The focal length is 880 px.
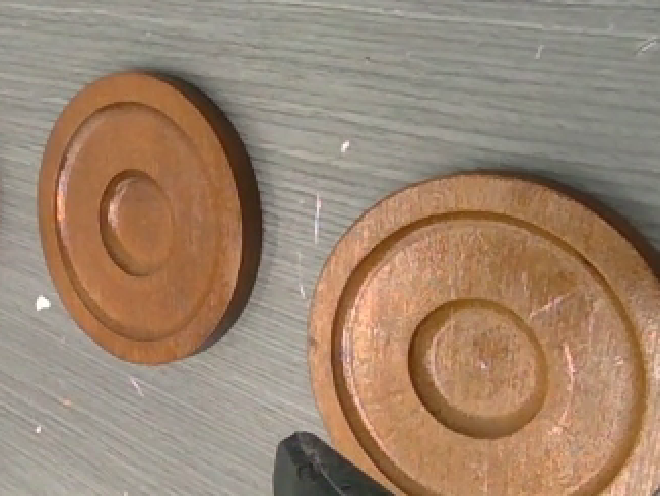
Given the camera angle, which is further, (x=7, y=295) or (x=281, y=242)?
(x=7, y=295)

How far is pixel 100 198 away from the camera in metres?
0.337

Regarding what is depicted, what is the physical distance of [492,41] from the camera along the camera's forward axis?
0.842 feet

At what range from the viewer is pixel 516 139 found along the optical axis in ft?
0.839

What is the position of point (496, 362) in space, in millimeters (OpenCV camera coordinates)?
(45, 33, 260)

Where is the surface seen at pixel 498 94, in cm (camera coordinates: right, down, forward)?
(4.3, -4.0, 25.7)

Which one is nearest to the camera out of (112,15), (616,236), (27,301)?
(616,236)

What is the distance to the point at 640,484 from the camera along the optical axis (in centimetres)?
23.8

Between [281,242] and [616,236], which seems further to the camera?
[281,242]

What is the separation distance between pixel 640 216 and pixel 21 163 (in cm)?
25.1

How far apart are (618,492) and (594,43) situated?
0.114 m

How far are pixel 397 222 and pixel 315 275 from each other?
4.2 cm

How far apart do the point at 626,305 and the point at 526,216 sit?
3.3 cm

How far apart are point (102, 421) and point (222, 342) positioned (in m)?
0.084

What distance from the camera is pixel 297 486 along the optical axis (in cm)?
12.7

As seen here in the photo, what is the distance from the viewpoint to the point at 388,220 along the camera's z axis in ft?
0.878

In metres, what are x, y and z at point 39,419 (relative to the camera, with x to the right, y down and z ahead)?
(-0.136, 0.081, 0.395)

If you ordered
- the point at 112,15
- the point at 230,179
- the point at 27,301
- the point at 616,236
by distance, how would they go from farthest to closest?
the point at 27,301 > the point at 112,15 > the point at 230,179 > the point at 616,236

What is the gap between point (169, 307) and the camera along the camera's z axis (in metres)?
0.323

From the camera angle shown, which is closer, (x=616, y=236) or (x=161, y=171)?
(x=616, y=236)

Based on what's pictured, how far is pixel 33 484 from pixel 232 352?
15.5 centimetres

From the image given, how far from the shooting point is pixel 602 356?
24.2cm

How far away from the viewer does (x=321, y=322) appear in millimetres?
285
